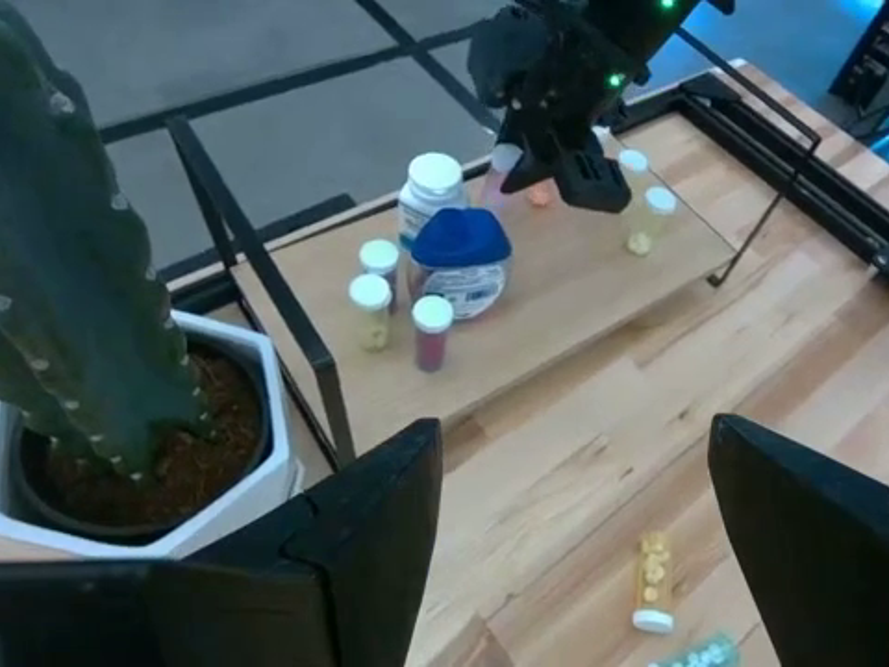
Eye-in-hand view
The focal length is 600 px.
Does the left side of the frame lie nearer to the tall green cactus than the right side does? Yes
If you stood in front of the camera, facing it, which way, right or left, would you turn your head to look straight at the tall green cactus? Right
Measuring the gap starting at the gripper and ending at the white bottle near (434, 188), which direction would the ruler point, from the camera's view, left or right? Left
A rangefinder aimed at the white bottle near (434, 188) accidentally measured the tall green cactus instead. Is the resulting reading for the white bottle near (434, 188) too high or too low? Too low
Sweeping a ruler's edge bottom-to-top across the picture, which object does it meet first, the white bottle near (434, 188) or the tall green cactus? The tall green cactus
If the tall green cactus were put where the white bottle near (434, 188) is and the white bottle near (434, 188) where the tall green cactus is, would the white bottle near (434, 188) be moving toward the camera? Yes
